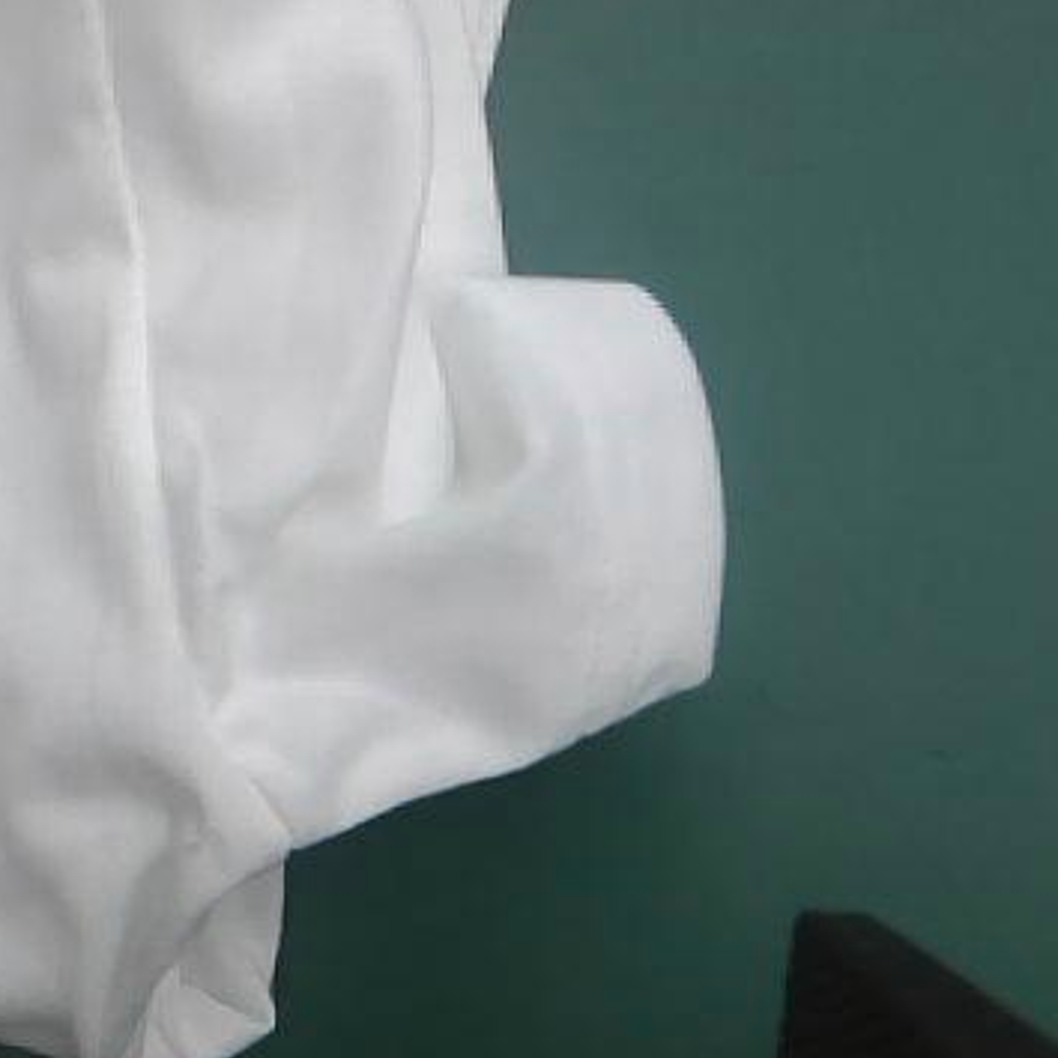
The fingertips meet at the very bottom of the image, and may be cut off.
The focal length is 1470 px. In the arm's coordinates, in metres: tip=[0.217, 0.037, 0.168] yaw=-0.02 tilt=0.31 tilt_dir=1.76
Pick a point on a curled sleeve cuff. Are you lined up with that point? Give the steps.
Curled sleeve cuff: pixel (572, 491)
Spot straight below the gripper: (364, 814)
Error right in the image ≈ 0.024 m
Error up in the image ≈ 0.045 m
Image right, in the arm's axes = (cos(yaw), sin(yaw)) = (cos(-0.02), sin(-0.02)) = (1.000, -0.020)
Image up, in the arm's axes = (-sin(yaw), cos(yaw)) = (0.020, 1.000)
Move = error right * image right + error up * image up = 0.024 * (1.000, -0.020) + 0.045 * (0.020, 1.000) = (0.025, 0.045) m
Target = tip + move = (0.217, 0.037) + (0.025, 0.045) = (0.242, 0.082) m
Length of the move = sqrt(0.025^2 + 0.045^2) = 0.051 m
Lined up (within 0.02 m)? 0.051 >= 0.02, so no
